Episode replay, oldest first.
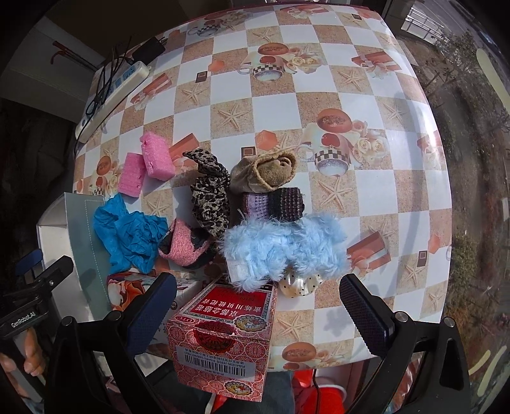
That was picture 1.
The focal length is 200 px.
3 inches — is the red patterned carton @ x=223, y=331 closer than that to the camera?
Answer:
No.
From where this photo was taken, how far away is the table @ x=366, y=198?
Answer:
9.4 inches.
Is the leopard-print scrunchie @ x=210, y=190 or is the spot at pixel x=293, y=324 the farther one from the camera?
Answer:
The spot at pixel x=293, y=324.
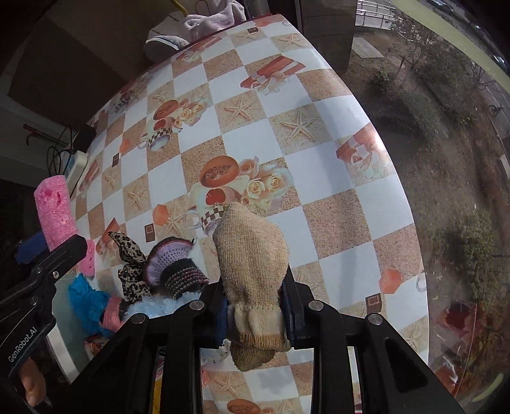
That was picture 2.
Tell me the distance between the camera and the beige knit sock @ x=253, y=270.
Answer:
3.5 inches.
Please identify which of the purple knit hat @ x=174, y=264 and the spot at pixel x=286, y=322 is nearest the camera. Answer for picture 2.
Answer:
The spot at pixel x=286, y=322.
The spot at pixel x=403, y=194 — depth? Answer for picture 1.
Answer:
9.0 inches.
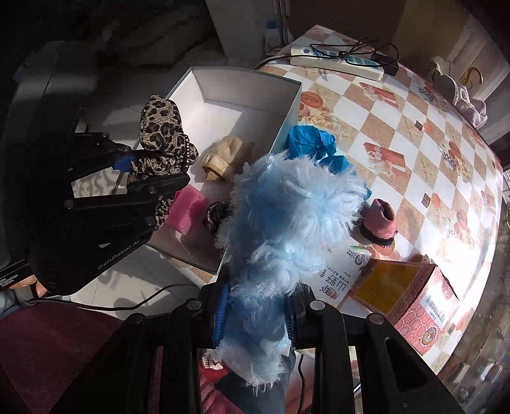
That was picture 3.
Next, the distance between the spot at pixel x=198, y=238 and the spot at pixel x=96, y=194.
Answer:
51.5 inches.
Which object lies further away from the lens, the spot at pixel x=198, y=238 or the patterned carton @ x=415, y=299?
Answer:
The spot at pixel x=198, y=238.
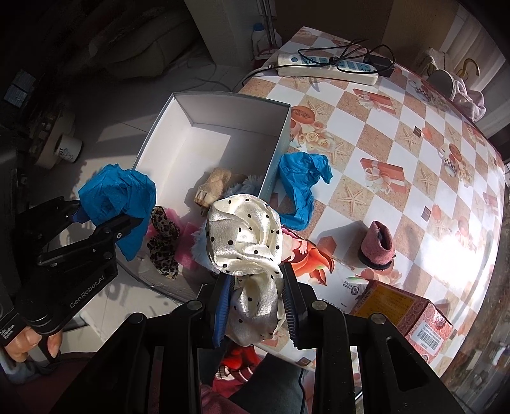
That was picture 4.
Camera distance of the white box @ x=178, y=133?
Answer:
12.9 inches.
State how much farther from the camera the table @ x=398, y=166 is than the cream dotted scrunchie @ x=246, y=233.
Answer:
7.2 inches.
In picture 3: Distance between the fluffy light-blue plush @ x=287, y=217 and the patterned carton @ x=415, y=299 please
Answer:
6.5 inches.
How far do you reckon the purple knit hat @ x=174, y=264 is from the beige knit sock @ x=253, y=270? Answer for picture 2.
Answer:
5.5 inches.
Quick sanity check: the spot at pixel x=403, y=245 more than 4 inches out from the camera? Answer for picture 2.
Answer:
Yes.
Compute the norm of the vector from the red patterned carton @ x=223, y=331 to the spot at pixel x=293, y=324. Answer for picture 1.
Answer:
6.8 inches.
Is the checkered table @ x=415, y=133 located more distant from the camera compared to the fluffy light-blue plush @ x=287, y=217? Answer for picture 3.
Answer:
Yes.
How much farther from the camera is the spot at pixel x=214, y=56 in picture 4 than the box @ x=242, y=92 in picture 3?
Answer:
27.0 inches.
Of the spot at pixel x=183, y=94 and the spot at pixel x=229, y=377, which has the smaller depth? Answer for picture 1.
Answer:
The spot at pixel x=229, y=377.
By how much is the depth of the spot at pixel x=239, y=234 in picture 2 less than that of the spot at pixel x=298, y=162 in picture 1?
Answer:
6.1 inches.
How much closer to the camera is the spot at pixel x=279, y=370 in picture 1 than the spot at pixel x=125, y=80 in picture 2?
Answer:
11.1 inches.
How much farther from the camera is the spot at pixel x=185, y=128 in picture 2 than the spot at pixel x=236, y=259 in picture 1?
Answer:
2.8 inches.
